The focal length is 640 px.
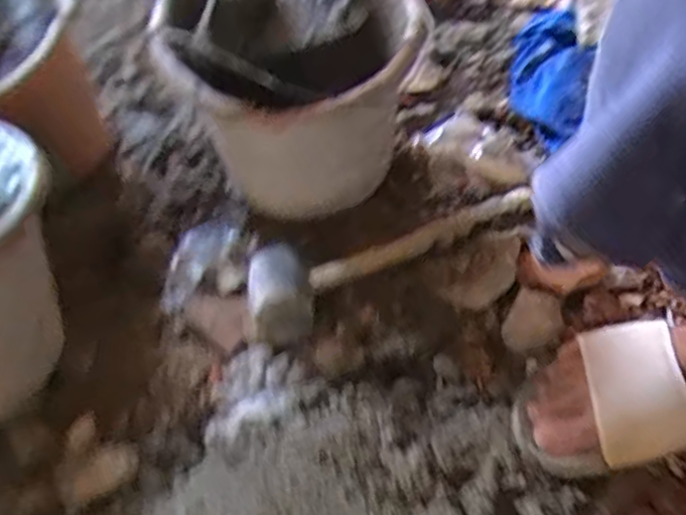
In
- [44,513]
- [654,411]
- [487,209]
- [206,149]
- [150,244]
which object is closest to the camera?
[654,411]

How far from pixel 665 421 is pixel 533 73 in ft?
1.50

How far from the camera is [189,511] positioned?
493 mm

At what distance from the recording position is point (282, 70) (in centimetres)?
58.7

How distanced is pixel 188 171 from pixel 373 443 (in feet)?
1.37

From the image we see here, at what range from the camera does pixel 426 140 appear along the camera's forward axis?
752mm

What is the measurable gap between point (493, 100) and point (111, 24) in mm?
632

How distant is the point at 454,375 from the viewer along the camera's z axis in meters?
0.60

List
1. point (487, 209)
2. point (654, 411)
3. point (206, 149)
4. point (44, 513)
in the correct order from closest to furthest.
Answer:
point (654, 411), point (44, 513), point (487, 209), point (206, 149)

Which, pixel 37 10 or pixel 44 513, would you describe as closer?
pixel 44 513

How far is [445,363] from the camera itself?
60.0cm

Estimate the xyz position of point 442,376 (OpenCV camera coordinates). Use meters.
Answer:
(0.094, 0.112, 0.595)

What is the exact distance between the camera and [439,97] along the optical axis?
0.82m

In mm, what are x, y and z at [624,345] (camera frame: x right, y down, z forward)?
(233, 73, 515)

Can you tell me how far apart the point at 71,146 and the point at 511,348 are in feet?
2.60

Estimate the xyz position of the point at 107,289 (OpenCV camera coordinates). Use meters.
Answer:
(-0.248, 0.034, 0.683)

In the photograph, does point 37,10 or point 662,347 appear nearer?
point 662,347

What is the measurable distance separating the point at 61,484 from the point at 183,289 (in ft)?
0.69

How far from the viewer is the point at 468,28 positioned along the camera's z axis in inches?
36.83

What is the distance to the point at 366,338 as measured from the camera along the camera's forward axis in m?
0.62

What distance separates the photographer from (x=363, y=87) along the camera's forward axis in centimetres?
52.9

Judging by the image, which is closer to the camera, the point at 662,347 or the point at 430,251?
the point at 662,347

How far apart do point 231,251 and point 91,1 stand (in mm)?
622
